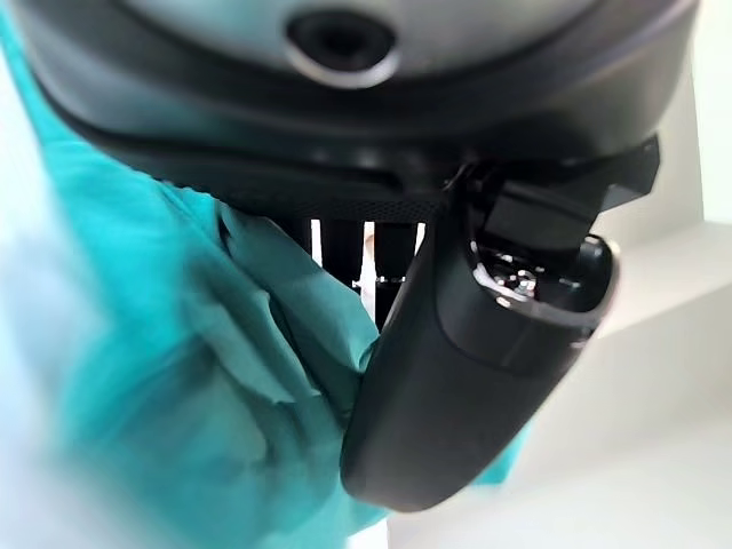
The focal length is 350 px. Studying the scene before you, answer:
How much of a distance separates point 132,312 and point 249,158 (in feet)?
0.24

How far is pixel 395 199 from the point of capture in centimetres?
8.0

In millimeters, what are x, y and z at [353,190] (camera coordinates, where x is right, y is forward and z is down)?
(-6, 72, -20)

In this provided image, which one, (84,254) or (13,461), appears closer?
(13,461)

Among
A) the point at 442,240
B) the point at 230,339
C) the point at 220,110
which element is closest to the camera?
the point at 220,110

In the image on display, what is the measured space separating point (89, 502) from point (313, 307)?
0.238 ft

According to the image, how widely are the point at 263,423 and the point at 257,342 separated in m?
0.02

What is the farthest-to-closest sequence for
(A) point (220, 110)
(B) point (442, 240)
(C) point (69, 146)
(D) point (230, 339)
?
(C) point (69, 146)
(D) point (230, 339)
(B) point (442, 240)
(A) point (220, 110)

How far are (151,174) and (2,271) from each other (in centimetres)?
8.3

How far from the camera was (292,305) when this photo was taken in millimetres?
112

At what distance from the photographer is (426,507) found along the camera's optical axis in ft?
0.38

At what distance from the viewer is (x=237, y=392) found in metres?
0.10

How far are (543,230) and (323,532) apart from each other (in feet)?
0.41

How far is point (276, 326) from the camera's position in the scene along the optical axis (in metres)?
0.11

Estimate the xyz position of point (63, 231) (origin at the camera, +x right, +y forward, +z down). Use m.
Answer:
(-0.115, 0.124, -0.020)

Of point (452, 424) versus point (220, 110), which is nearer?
point (220, 110)

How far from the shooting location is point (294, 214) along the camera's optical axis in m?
0.10

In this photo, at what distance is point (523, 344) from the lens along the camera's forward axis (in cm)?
6.6

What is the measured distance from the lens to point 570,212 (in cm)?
6.4

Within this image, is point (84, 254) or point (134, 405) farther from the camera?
point (84, 254)

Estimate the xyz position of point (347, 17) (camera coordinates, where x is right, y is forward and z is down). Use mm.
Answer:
(-4, 42, -33)

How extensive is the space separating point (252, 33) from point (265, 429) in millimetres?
99

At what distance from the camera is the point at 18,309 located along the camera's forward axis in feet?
0.30
